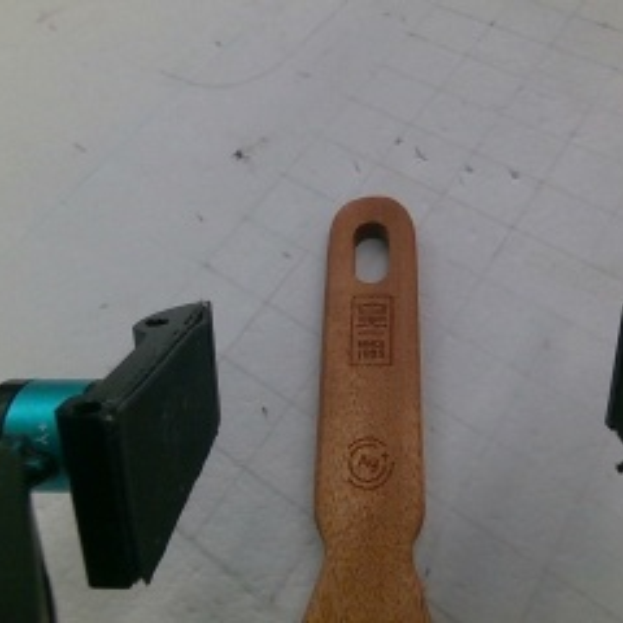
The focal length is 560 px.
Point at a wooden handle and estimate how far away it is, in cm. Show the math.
Location: (372, 427)
Opposite edges: (320, 410), (419, 410)
Span in the image = 419 - 320 = 99 px
Real span ≈ 2.4 cm
Depth = focal length * real span / span in the image = 560 * 2.4 / 99 = 13.6 cm
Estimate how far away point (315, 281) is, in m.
0.162
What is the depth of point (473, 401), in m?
0.143
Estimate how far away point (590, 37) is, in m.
0.202
